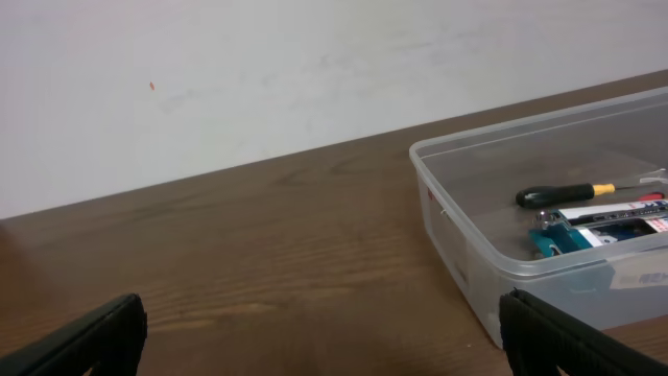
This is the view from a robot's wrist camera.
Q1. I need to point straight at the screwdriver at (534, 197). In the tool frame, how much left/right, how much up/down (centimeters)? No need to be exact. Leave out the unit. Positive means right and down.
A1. [22, 10]

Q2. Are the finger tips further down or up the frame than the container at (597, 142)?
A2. down

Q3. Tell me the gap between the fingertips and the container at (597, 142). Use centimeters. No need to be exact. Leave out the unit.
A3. 40

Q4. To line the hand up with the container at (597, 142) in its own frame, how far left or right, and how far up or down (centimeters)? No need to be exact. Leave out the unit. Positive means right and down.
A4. [29, 4]

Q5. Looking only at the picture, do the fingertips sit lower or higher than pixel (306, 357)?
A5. higher

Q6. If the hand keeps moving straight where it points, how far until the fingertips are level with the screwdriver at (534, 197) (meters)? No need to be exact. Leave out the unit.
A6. 0.26

